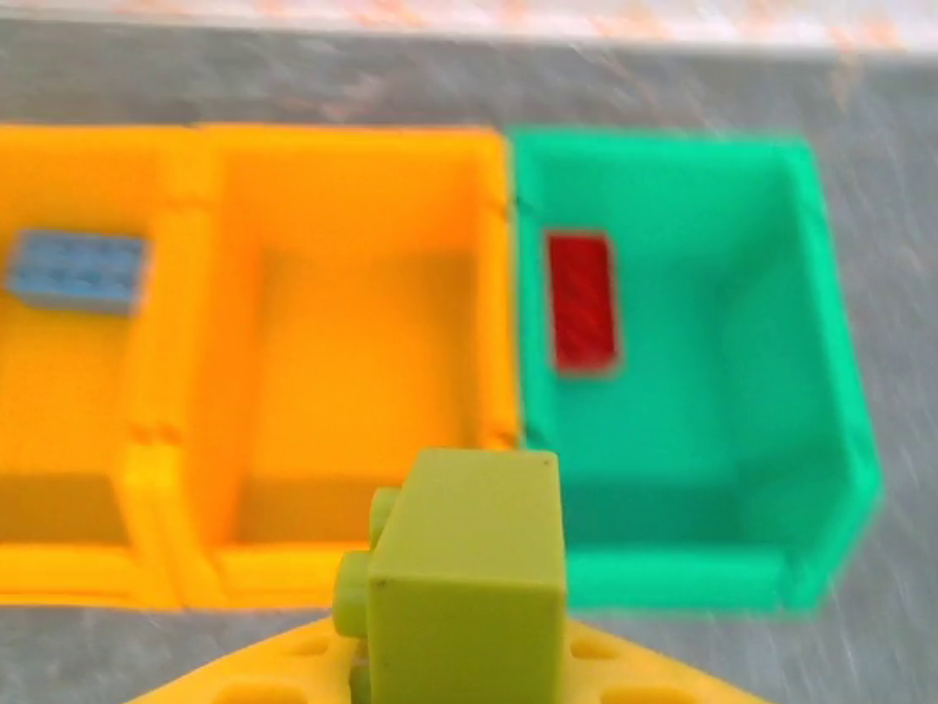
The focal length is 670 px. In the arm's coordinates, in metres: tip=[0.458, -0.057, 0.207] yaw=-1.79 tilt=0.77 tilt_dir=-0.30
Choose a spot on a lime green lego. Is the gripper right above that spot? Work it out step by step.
Lime green lego: at (468, 591)
Spot straight below the gripper: (452, 652)
Gap right in the picture ≈ -0.002 m
Gap up in the picture ≈ 0.007 m
Picture right, in the arm's axes = (cos(yaw), sin(yaw)) = (cos(-1.79), sin(-1.79)) = (-0.217, -0.976)
Picture up, in the arm's axes = (-sin(yaw), cos(yaw)) = (0.976, -0.217)
Move = gap right × picture right + gap up × picture up = -0.002 × (-0.217, -0.976) + 0.007 × (0.976, -0.217) = (0.007, 0.000) m
Goal = tip + move = (0.458, -0.057) + (0.007, 0.000) = (0.465, -0.057) m
Length of the move = √(0.007² + 0.000²) = 0.007 m
Lined up (within 0.02 m)? 0.007 < 0.02, so yes
